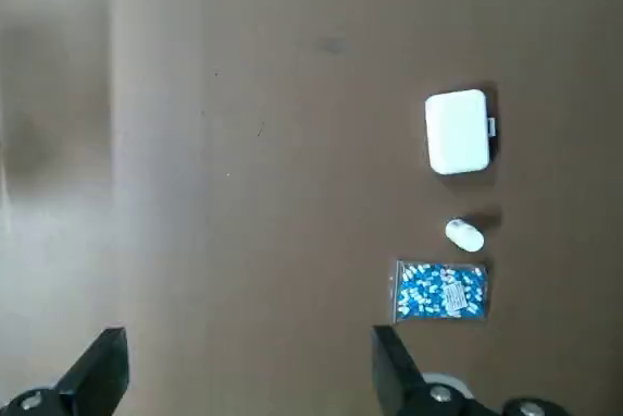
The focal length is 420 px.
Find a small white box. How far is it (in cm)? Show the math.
Position in the image: (455, 114)
Endpoints: (453, 91), (461, 172)
Apparent size = √((461 − 453)² + (172 − 91)²) = 81 px
Actual size ≈ 10.9 cm
Depth = focal length × actual size ÷ apparent size = 420 × 10.9 ÷ 81 = 56.5 cm
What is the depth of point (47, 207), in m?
0.62
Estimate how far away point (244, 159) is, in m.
0.60
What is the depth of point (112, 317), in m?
0.65
